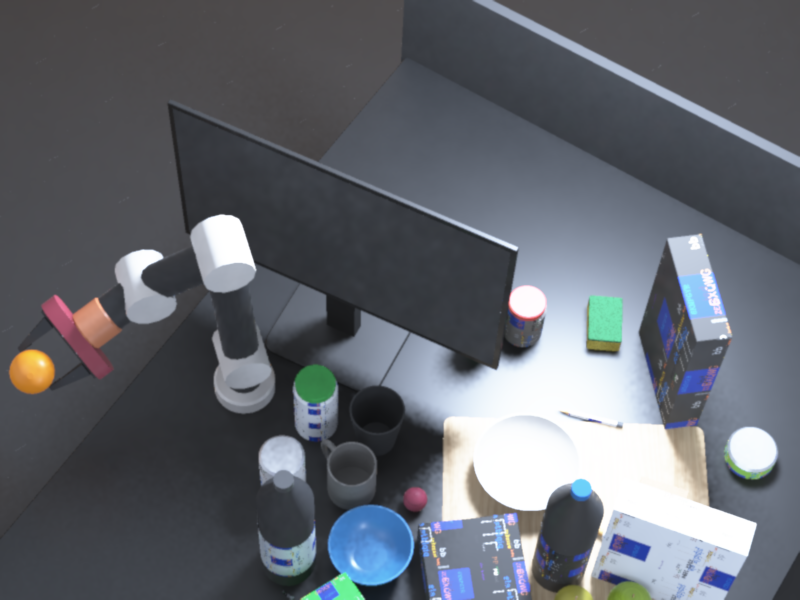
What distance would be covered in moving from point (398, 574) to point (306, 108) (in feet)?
5.547

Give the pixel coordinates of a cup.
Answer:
(377, 417)

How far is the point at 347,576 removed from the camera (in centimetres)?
263.8

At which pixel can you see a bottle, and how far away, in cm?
[286, 528], 251.1 cm

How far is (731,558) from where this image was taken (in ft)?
8.195

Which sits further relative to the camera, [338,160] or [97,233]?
[97,233]

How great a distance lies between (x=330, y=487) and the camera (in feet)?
9.028

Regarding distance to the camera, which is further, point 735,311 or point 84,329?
point 735,311

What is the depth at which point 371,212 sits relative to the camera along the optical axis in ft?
8.418

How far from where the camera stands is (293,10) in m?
4.243

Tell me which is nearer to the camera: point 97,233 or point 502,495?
point 502,495

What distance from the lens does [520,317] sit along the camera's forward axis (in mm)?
2868

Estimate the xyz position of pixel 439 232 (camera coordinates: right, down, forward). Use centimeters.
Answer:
(5.9, -10.1, 252.2)

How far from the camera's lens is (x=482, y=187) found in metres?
3.125

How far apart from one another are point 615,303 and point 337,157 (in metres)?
0.597

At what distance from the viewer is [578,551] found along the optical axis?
257.2 cm

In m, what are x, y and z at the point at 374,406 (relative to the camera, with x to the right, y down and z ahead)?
(-0.043, 0.179, 2.824)

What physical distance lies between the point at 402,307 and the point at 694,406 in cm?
52.0

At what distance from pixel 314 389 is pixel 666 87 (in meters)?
1.768
